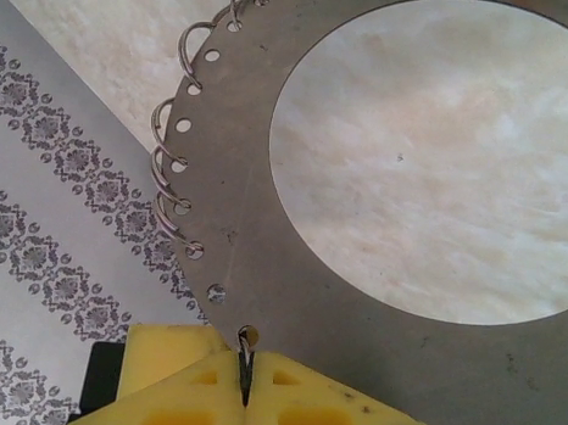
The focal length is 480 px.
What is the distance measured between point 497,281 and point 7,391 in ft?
2.02

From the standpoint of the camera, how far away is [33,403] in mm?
623

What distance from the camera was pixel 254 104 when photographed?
0.14 meters

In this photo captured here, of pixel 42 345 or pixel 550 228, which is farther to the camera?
pixel 42 345

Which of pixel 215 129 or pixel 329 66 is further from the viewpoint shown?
pixel 329 66

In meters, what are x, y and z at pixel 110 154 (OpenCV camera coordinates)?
(-0.249, -0.084, 0.666)

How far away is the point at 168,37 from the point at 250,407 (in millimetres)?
320

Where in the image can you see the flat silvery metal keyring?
(232, 205)

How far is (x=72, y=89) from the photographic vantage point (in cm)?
64.3

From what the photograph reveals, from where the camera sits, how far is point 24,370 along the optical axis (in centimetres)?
61.8

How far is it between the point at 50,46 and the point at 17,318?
0.37 m

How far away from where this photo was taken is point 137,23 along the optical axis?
0.36 meters

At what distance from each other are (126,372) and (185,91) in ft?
0.26

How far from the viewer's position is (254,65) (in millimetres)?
144

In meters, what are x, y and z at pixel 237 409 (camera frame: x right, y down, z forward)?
(-0.007, 0.028, 0.069)

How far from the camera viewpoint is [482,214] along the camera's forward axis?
252 mm

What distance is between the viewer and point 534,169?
0.21 metres

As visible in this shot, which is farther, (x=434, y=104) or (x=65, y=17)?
(x=65, y=17)
